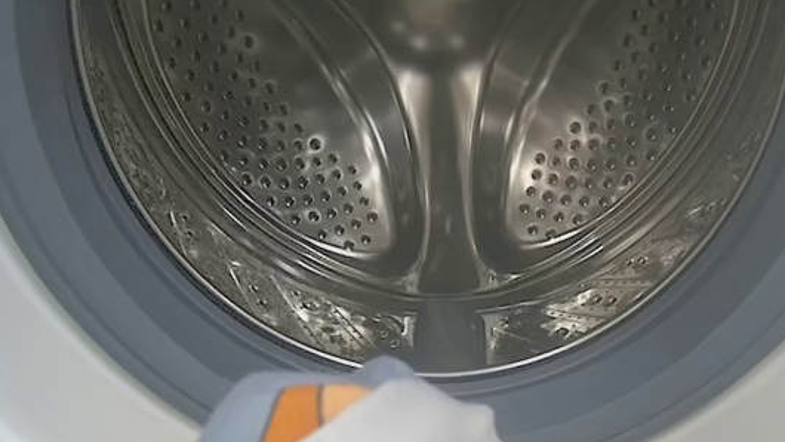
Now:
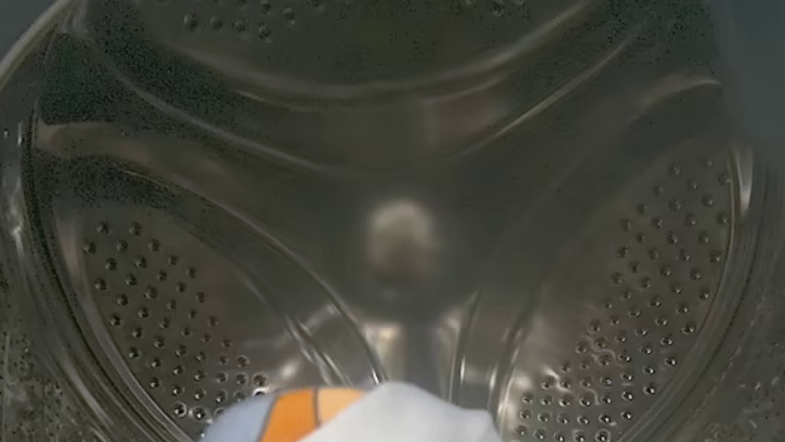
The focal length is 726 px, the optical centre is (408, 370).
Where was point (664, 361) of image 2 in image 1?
[662, 124]
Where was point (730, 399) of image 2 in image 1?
[716, 158]
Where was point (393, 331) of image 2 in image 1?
[421, 81]
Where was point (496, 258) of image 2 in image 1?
[517, 12]
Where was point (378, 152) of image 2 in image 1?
out of view
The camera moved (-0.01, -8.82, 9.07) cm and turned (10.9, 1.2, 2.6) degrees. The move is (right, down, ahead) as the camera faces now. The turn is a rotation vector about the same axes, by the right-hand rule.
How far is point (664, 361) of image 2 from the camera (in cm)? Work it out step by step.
In image 1: (662, 124)
Lens distortion: small
With the camera's turn undone = (662, 124) rotated by (-10.9, -1.2, -2.6) degrees = (626, 261)
Shift in y = 261 - 361 = -100 px
Pixels from centre = 261 - 370 = -109 px
Depth = (focal length × move down - pixels from centre × move ahead) / shift = (726 × (-8.82) - (-109) × 9.07) / (-100) = (-6403.32 - (-988.63)) / (-100) = -5414.69 / (-100) = 54.1 cm
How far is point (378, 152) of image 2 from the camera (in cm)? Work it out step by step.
In image 1: out of view, so can't triangulate
Estimated depth ≈ 44.0 cm
